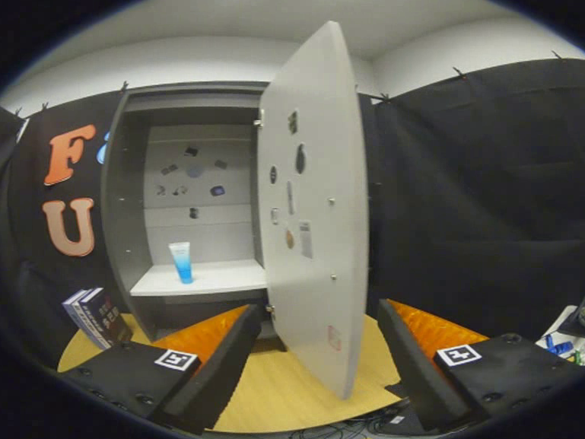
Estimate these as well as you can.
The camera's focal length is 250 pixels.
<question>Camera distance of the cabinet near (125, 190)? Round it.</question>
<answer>56 centimeters.</answer>
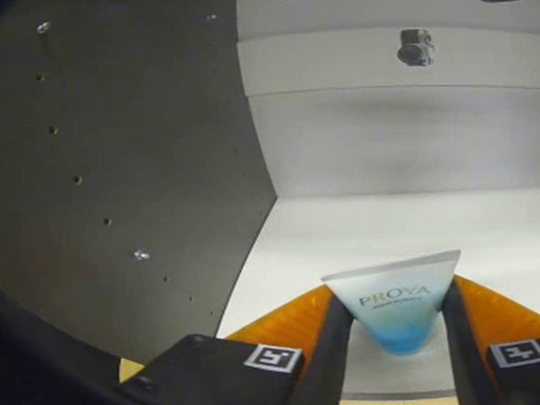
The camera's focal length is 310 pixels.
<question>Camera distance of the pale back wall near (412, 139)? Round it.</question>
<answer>30 centimeters.</answer>
